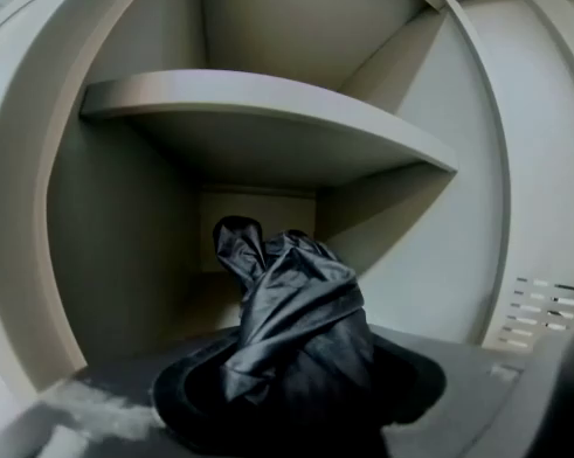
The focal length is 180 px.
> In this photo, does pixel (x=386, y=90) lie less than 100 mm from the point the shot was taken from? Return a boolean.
false
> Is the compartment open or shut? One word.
Open
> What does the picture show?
A bundle of shiny black material in front of a pale, shelved compartment, seen through a wide-angle camera.
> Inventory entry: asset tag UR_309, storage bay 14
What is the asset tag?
UR_309
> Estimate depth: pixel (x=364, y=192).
273 mm
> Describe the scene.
A wide-angle view looks into a pale grey compartment with a curved shelf across its upper part. Below the shelf, a bunched, shiny black item sticks up in front of the opening, with a dark, rounded shape around its base. A panel with rows of small slots is visible at the right edge.
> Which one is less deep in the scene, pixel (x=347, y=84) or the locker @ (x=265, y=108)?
the locker @ (x=265, y=108)
